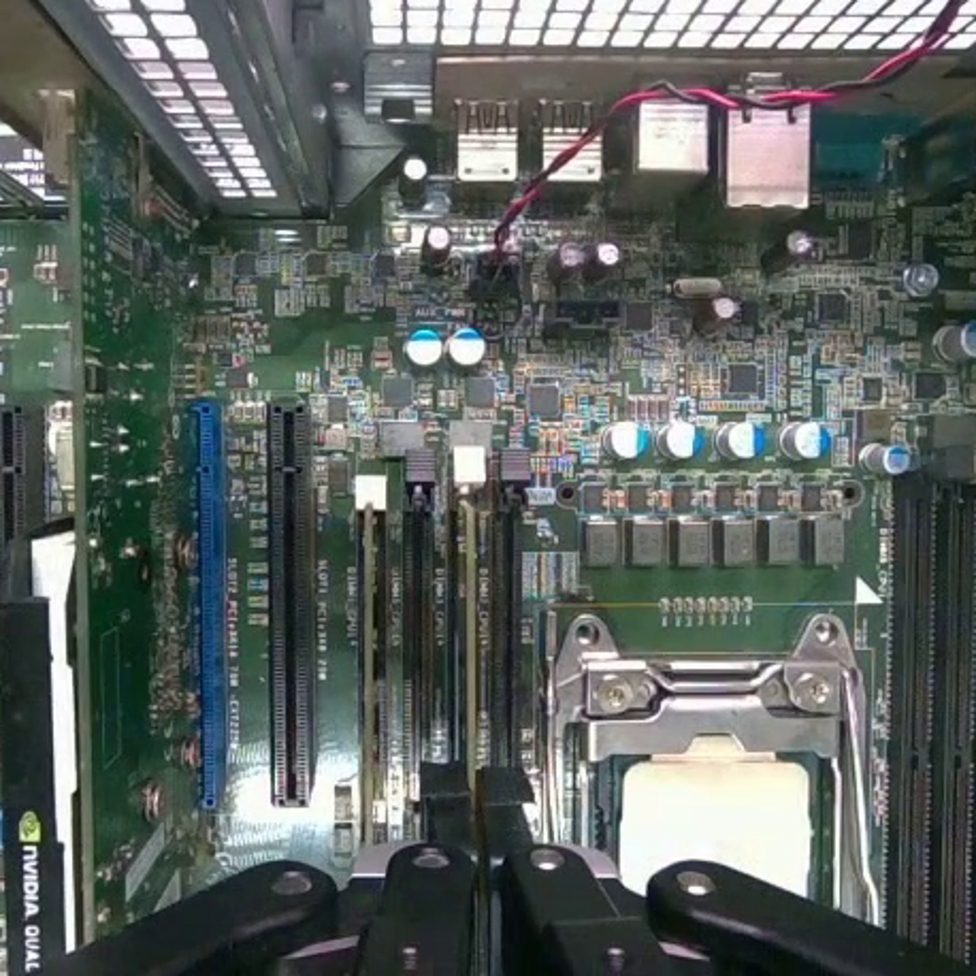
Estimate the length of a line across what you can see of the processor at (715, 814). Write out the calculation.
Real span ≈ 4.3 cm
Opposite edges: (624, 812), (811, 817)
Span in the image = √((811 - 624)² + (817 - 812)²) = 187 px
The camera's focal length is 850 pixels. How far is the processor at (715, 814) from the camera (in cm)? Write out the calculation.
Depth = focal length · real span / span in the image = 850 · 4.3 / 187 = 19.5 cm
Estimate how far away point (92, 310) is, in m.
0.124
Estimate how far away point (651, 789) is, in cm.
19.0
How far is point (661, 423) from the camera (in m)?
0.194
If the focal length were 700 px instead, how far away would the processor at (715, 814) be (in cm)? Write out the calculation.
Depth = focal length · real span / span in the image = 700 · 4.3 / 187 = 16.1 cm
